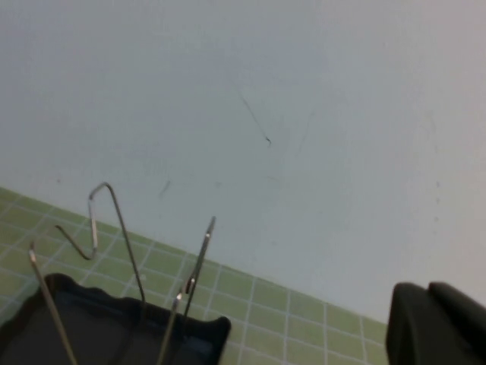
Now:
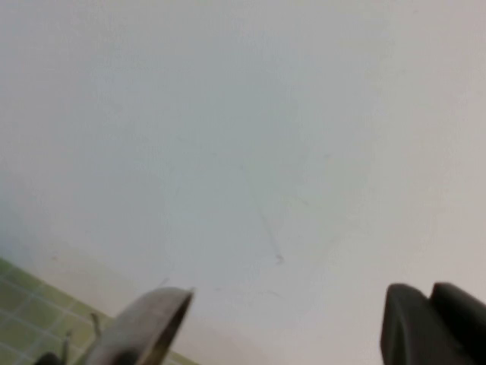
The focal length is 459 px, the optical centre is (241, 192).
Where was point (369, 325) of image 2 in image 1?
[358, 189]
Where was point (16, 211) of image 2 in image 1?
[18, 138]
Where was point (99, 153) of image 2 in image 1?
[88, 65]
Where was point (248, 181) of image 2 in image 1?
[230, 66]
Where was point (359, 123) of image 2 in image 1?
out of view
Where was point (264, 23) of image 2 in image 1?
out of view
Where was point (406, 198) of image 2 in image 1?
[376, 55]
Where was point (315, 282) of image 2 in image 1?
[304, 156]
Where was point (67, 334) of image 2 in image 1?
[82, 243]
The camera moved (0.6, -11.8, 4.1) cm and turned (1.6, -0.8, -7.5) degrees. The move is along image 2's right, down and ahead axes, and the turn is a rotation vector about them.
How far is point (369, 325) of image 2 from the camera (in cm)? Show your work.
Match in image 1: (358, 189)
Lens distortion: small
Without the rotation = (358, 189) rotated by (-1.6, 0.8, 7.5) degrees = (363, 218)
Disparity in y = 218 - 325 = -107 px
Pixels from centre = 218 - 192 = 26 px
Depth = (focal length * move down - pixels from centre * move ahead) / disparity = (459 * (-11.8) - 26 * 4.1) / (-107) = (-5416.2 - 106.6) / (-107) = -5522.8 / (-107) = 51.6 cm
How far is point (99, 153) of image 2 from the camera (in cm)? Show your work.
Match in image 1: (88, 65)
Lens distortion: small
Without the rotation = (88, 65) rotated by (-1.6, 0.8, 7.5) degrees = (113, 61)
Disparity in y = 61 - 153 = -92 px
Pixels from centre = 61 - 192 = -131 px
Depth = (focal length * move down - pixels from centre * move ahead) / disparity = (459 * (-11.8) - (-131) * 4.1) / (-92) = (-5416.2 - (-537.1)) / (-92) = -4879.1 / (-92) = 53.0 cm
